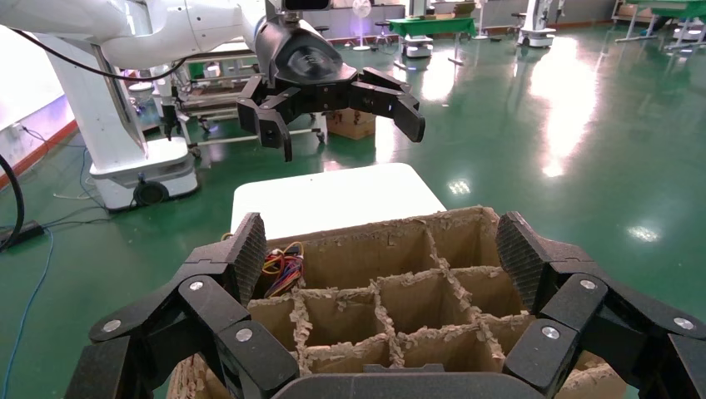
**distance from camera to pixel (194, 154)? Give it in cm.**
311

**What's the depth of pixel (623, 68) in this frame? Give it in cm.**
481

**Need depth of pixel (340, 24) from the camera. Give it in cm.**
617

**Which is nearer to the camera, would you say: pixel (595, 228) or pixel (2, 140)?**
pixel (595, 228)

**Give me the range from the camera to pixel (429, 25). Give it in cm.**
490

**Give the depth of pixel (71, 217) relative to the camera. Give it in cm.**
243

